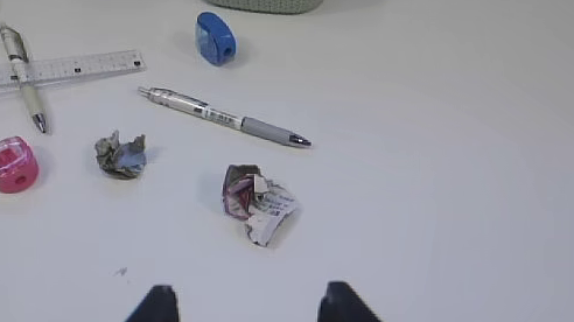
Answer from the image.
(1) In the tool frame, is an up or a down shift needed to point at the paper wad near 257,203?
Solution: down
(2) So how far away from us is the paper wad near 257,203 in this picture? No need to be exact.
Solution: 15 inches
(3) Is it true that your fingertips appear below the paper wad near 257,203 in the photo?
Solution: yes
